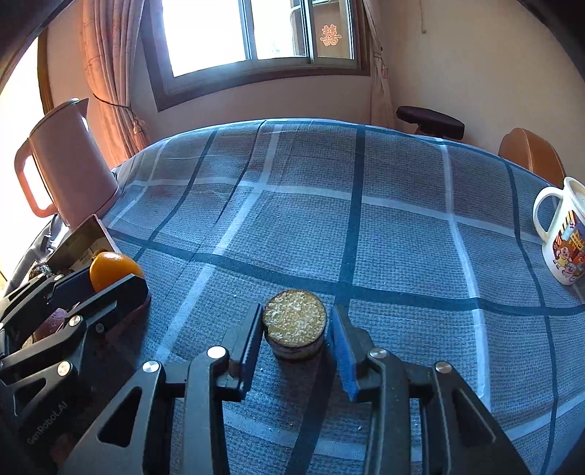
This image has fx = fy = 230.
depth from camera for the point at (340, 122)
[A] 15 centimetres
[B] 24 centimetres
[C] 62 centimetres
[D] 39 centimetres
B
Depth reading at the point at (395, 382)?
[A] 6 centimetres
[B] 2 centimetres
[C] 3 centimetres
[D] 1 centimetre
A
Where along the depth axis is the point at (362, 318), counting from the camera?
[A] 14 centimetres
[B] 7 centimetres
A
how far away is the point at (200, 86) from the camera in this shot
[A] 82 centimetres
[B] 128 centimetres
A
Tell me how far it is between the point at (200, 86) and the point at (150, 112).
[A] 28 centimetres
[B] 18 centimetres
A
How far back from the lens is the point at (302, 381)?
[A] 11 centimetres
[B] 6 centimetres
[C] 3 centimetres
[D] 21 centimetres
A
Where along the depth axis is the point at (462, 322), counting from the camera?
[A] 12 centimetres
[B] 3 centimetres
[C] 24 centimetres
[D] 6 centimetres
A
